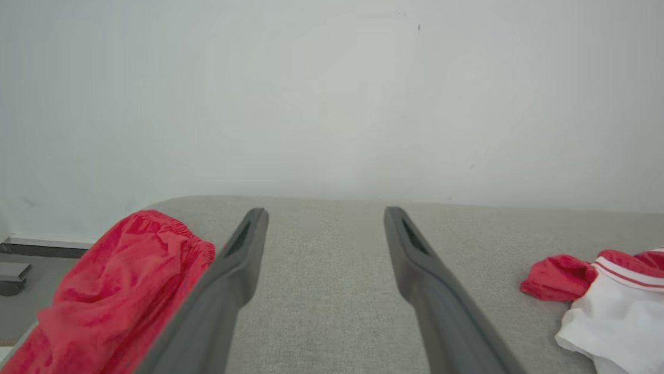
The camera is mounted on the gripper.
What's the z-distance of the caster wheel at (6, 287) from the camera?
1: 115.2 centimetres 2: 58.3 centimetres
2
Distance from camera: which is greater, the spot at (344, 19) or the spot at (81, 317)?
1: the spot at (344, 19) 2: the spot at (81, 317)
1
Who is nearer to the camera, the spot at (212, 222) or the spot at (498, 304)?
1: the spot at (212, 222) 2: the spot at (498, 304)
2
how far apart the spot at (312, 127) and the spot at (344, 19)
1: 59.8 centimetres 2: 34.4 centimetres 3: 19.8 centimetres
3
Which lies at a shorter distance from the camera: the spot at (192, 33) or the spot at (149, 248)?
1: the spot at (192, 33) 2: the spot at (149, 248)
2
Distance of the spot at (312, 127) from the lens?
1: 209.6 centimetres 2: 57.2 centimetres 3: 109.5 centimetres 4: 29.9 centimetres
2
